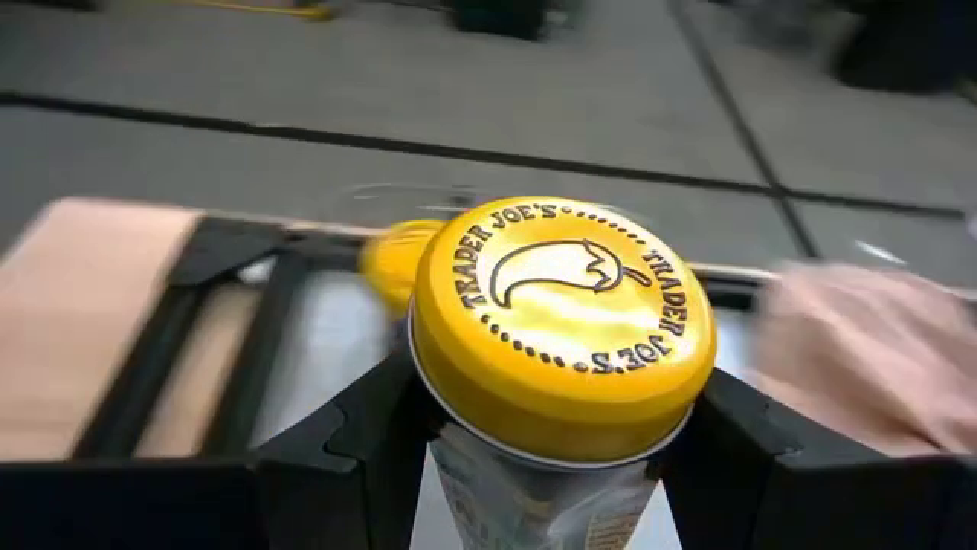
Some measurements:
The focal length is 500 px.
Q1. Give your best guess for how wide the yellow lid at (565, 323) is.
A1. Approximately 4.7cm

